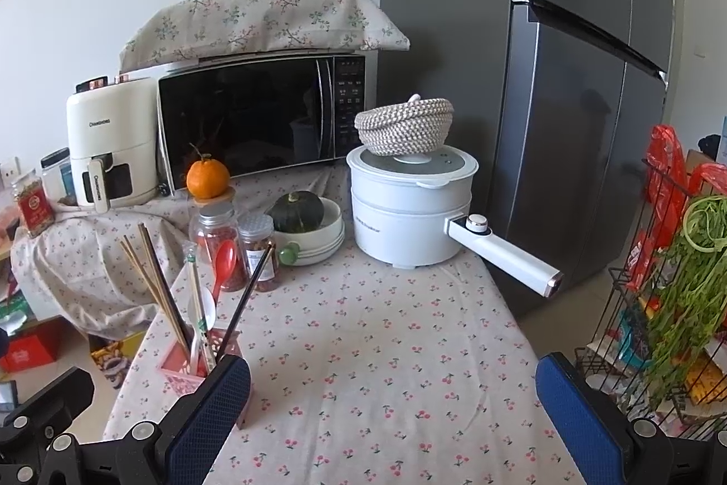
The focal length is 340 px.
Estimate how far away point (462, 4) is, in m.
0.597
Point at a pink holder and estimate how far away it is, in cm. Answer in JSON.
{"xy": [174, 365], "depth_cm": 30.8}
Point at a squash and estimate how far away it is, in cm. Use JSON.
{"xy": [297, 212], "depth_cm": 59.1}
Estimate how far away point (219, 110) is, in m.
0.574
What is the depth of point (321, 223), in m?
0.636
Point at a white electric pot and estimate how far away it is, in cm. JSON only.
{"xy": [409, 202], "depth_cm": 54.0}
